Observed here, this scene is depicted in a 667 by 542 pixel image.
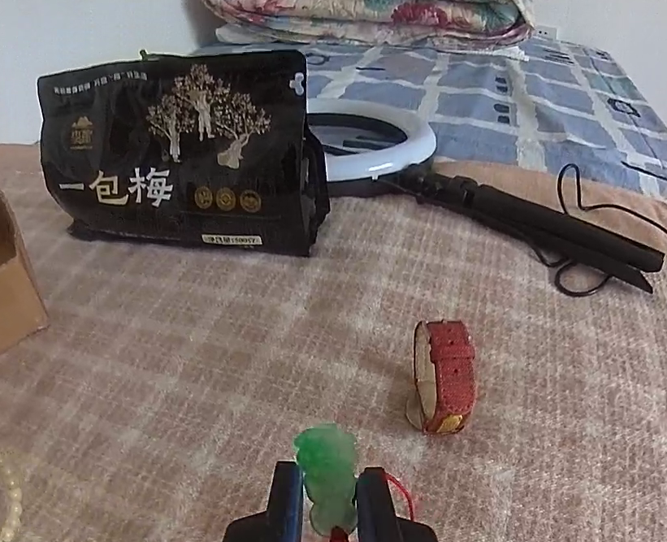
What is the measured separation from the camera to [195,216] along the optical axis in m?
0.368

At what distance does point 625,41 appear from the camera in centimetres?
120.1

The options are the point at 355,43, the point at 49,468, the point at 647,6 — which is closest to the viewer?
the point at 49,468

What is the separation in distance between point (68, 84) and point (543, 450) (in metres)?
0.423

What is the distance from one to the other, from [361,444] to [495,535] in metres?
0.082

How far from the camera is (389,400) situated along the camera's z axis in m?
0.265

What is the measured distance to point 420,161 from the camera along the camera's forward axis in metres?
0.465

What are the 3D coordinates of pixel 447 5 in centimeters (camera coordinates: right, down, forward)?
(23.8, -57.1, 93.6)

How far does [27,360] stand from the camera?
29.6cm

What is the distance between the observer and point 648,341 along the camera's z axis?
0.958ft

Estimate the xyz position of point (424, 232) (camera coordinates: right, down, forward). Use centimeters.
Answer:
(7.2, -3.1, 39.2)

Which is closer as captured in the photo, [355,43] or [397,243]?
[397,243]

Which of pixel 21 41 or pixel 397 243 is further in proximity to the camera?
pixel 21 41

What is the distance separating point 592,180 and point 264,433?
46.5 cm

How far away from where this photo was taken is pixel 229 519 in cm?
21.0

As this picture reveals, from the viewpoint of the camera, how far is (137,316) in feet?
1.064

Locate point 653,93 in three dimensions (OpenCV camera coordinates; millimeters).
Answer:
(985, -591, 1258)

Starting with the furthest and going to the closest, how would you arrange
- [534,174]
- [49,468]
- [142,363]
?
[534,174]
[142,363]
[49,468]

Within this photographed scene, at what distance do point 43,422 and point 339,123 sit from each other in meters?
0.489

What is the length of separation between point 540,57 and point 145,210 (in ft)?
3.369

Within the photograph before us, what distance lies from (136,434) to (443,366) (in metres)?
0.168

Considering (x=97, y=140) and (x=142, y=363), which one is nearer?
(x=142, y=363)

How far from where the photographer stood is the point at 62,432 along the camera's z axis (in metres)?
0.248
